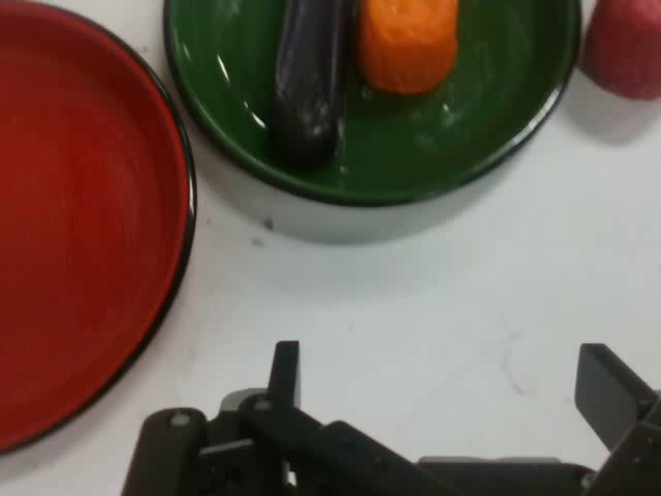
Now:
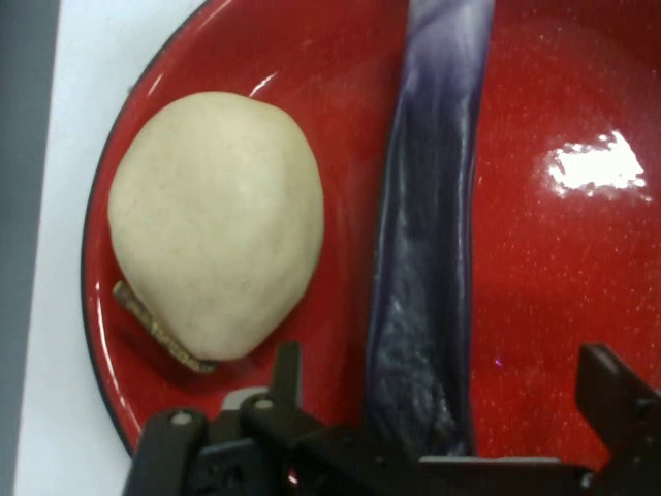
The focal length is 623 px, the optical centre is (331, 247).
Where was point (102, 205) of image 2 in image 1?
out of view
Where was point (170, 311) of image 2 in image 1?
out of view
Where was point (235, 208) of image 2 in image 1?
out of view
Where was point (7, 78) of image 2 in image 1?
out of view
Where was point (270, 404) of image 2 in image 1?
on the gripper
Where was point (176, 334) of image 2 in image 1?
out of view
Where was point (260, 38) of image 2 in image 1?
out of view
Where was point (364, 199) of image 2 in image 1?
out of view
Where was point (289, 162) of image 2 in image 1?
out of view
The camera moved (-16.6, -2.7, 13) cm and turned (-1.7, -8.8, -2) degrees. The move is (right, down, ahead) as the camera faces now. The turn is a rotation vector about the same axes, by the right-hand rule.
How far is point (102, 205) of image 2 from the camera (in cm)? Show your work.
In image 1: out of view, so can't triangulate
Estimated depth ≈ 21.9 cm
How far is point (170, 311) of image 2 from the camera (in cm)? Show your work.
In image 1: out of view, so can't triangulate
Estimated depth ≈ 20.0 cm
